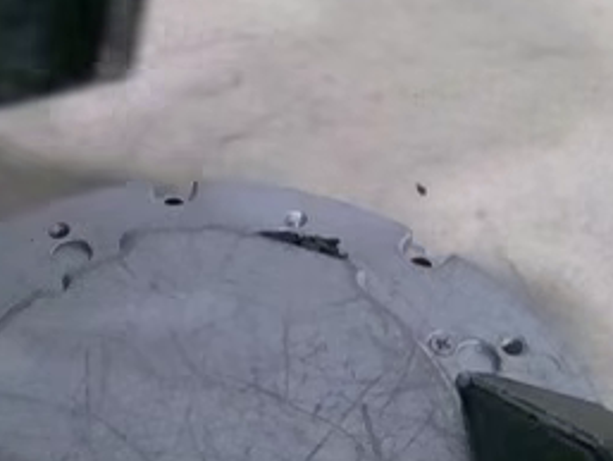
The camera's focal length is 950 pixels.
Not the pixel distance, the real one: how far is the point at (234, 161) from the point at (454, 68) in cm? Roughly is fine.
5 cm

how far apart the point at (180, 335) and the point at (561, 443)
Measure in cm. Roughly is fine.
4 cm

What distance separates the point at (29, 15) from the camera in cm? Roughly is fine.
7 cm

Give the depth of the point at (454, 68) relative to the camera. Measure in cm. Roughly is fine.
22 cm

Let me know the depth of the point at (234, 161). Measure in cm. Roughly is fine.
20 cm

